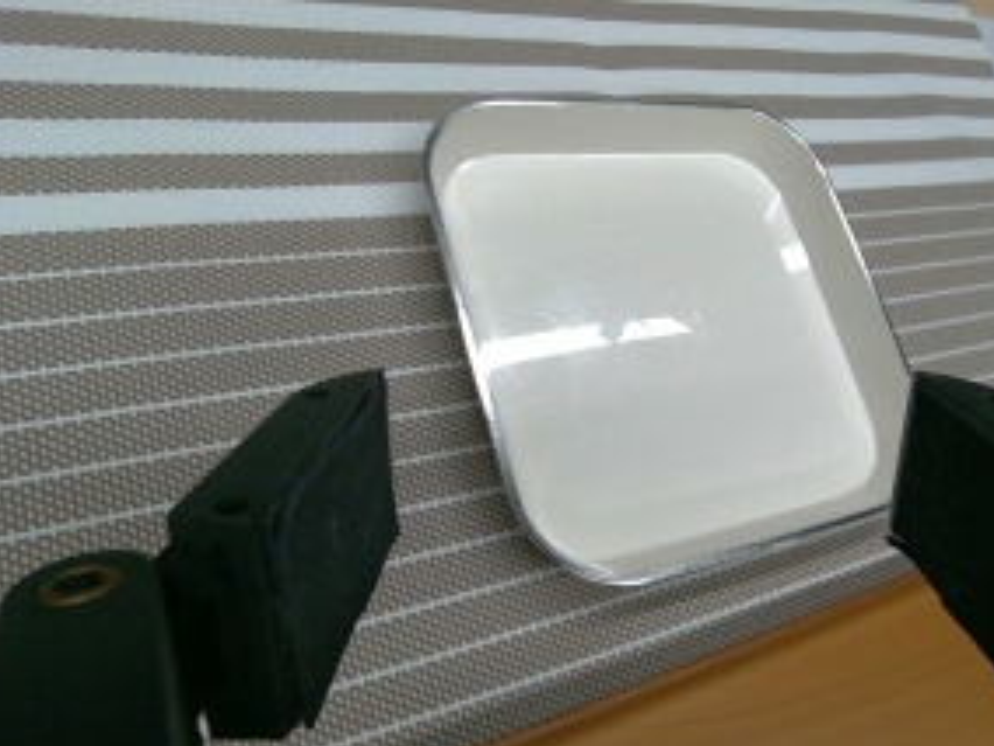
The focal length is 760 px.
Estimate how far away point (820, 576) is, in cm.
24.1
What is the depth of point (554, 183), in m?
0.250
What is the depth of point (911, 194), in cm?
32.2
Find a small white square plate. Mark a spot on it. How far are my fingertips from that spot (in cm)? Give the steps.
Where the fingertips would meet: pixel (632, 387), depth ≈ 10.8 cm
Small white square plate: pixel (687, 362), depth ≈ 24.6 cm
Ahead = object depth − fingertip depth = 24.6 − 10.8 = 13.8 cm
Right of the fingertips ≈ 2.4 cm
Down from the fingertips ≈ -1.4 cm
Straight-line distance = √(ahead² + right² + down²) = √(13.8² + 2.4² + (-1.4)²) = 14.1 cm
